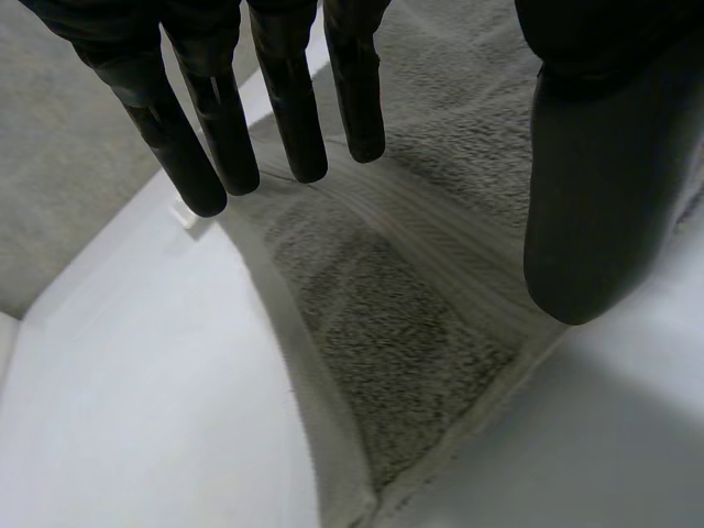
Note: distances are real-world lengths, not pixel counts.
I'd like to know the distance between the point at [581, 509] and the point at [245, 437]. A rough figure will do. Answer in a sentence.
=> The distance separating the point at [581, 509] and the point at [245, 437] is roughly 5 inches.
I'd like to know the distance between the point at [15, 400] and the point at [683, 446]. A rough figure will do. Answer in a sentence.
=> The distance separating the point at [15, 400] and the point at [683, 446] is roughly 20 inches.
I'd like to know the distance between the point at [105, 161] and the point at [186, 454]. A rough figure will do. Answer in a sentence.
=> The distance separating the point at [105, 161] and the point at [186, 454] is roughly 22 inches.
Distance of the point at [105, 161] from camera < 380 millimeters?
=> No.
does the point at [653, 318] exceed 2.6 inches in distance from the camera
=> Yes.
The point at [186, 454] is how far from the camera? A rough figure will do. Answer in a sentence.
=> Along the camera's viewing axis, the point at [186, 454] is 8 inches out.
